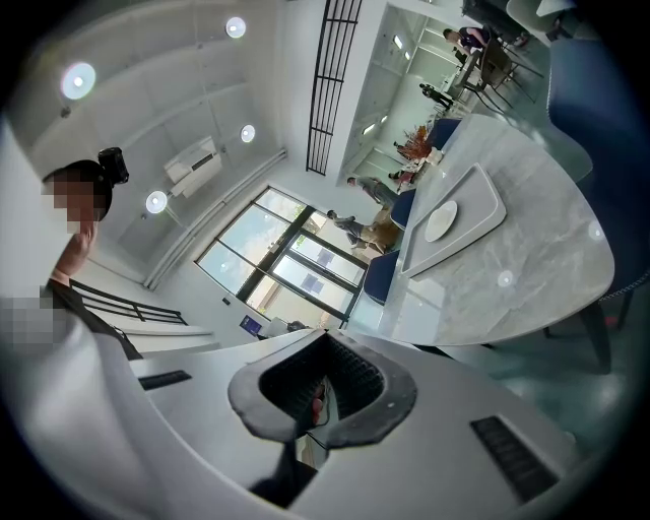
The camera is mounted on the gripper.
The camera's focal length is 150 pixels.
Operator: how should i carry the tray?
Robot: keep it level and move slowly
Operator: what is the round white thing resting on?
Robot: it's sitting on the tray.
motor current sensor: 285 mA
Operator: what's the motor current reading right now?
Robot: the motor current is 285 mA.
Operator: Now find how far the point at (332, 236) is from the point at (213, 328). Report lengths in meters.
Robot: My estimate is 3.91 m.
Operator: What distance is there between the point at (335, 294) and the plate located at (442, 220), in meters?
Robot: That's roughly 3.63 m.
Operator: Estimate how far from the lens the point at (307, 247) is. Report lengths in meters.
Robot: Depth: 4.26 m.
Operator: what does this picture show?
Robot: it's a fisheye view from a gripper in a bright room with big windows, a marble-look table with a tray on it, dark blue chairs and a few people around.
Operator: Could you work out the distance between the point at (248, 282) and the point at (191, 328), in meters?
Robot: Roughly 1.68 m in a straight line.
